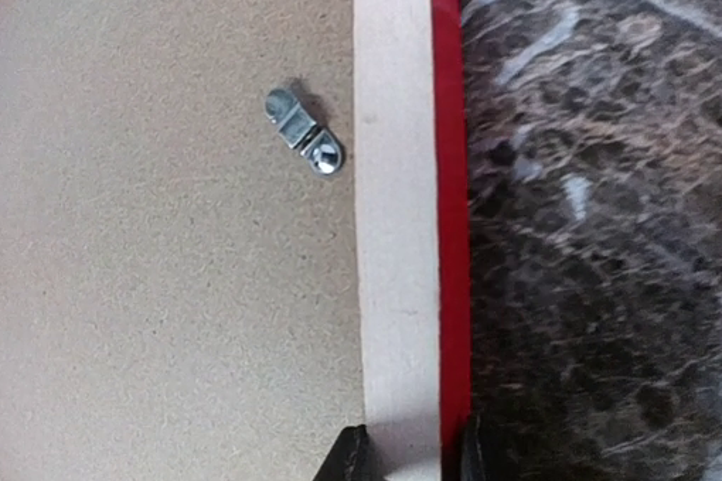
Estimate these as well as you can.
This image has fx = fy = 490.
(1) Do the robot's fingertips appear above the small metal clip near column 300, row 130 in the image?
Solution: No.
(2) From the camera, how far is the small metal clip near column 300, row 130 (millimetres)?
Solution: ~110 millimeters.
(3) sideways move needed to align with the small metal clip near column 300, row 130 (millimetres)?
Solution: Left: 27 millimeters.
